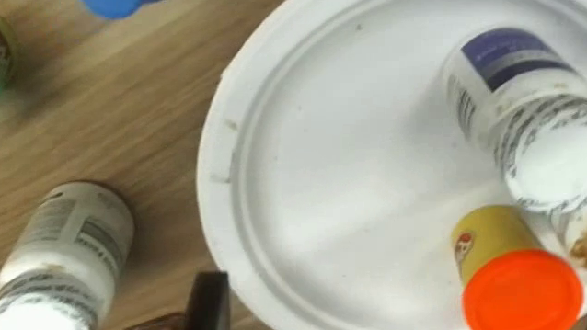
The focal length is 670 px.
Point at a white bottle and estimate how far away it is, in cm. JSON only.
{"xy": [66, 261], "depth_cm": 26.5}
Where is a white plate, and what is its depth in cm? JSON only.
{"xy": [340, 171], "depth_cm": 31.6}
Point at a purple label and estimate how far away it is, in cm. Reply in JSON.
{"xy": [504, 51], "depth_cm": 25.4}
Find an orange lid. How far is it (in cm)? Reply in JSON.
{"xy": [524, 290], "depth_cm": 28.4}
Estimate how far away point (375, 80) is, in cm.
29.3
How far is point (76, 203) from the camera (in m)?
0.30
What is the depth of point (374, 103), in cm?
29.9
